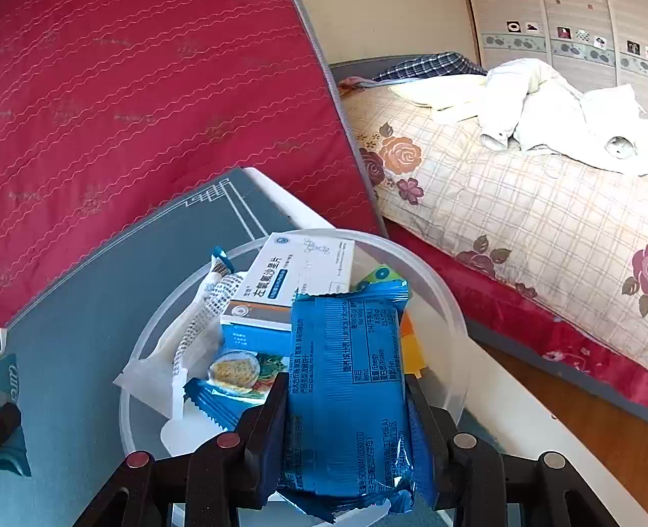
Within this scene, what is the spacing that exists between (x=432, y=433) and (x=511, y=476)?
26 mm

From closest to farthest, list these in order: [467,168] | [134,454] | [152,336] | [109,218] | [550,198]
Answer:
[134,454], [152,336], [109,218], [550,198], [467,168]

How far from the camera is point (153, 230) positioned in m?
0.447

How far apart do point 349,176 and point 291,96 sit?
0.255 meters

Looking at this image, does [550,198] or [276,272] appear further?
[550,198]

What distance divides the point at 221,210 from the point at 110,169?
0.366 m

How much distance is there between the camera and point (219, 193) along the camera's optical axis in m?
0.475

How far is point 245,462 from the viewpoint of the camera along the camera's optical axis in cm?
6.7

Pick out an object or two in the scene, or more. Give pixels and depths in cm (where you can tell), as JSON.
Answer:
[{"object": "white sachet", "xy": [187, 347], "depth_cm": 16.8}, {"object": "blue biscuit pack", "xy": [238, 382], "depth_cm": 13.7}, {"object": "white medicine box", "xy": [293, 271], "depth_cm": 18.7}, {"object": "clear plastic bowl", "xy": [445, 306]}, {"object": "blue snack packet", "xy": [349, 387], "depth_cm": 9.9}, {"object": "floral cover", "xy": [571, 200], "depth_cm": 57.6}]

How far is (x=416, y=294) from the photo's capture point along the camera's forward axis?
19.3 centimetres

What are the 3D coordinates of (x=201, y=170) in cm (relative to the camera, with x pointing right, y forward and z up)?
(-26.8, 62.5, 20.9)

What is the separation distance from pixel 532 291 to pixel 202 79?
3.055 feet

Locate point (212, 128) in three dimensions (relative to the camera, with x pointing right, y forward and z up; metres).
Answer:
(-0.246, 0.614, 0.302)

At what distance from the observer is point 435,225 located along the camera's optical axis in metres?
0.830

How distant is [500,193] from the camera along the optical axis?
0.705 meters

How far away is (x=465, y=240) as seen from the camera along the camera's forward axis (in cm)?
78.0

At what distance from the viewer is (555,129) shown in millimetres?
596

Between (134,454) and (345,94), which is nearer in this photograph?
(134,454)
